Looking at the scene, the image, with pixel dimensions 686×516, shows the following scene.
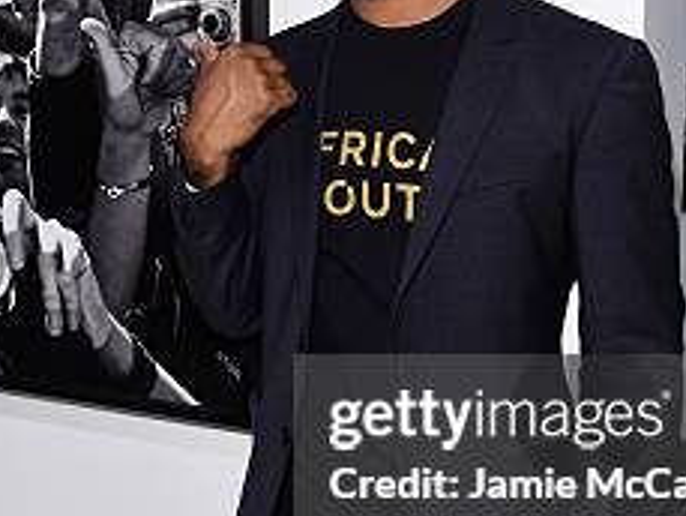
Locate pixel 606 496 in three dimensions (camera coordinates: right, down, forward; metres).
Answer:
(0.28, 0.26, 1.48)

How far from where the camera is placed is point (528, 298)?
1.49 meters

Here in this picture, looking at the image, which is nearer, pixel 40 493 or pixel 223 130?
pixel 223 130

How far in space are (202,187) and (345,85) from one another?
22cm

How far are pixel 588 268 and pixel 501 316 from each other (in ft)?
0.35

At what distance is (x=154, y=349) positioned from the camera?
1.97m

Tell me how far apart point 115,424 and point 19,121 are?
53cm

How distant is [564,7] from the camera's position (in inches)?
65.6

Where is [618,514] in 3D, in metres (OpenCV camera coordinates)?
(0.30, 0.28, 1.47)

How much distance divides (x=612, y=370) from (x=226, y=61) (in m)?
0.56

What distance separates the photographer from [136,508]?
210 cm

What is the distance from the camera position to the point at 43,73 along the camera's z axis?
2003 millimetres

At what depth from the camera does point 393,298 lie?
5.03ft

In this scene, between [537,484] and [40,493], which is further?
[40,493]

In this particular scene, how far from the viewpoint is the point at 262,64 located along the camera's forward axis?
4.94ft

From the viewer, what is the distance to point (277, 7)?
6.19ft

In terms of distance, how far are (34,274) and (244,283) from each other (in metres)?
0.55

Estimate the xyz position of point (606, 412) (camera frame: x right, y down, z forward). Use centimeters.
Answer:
(30, 18, 153)

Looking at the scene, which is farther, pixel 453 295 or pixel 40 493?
pixel 40 493

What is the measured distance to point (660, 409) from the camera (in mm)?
1530

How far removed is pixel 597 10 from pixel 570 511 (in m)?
0.61
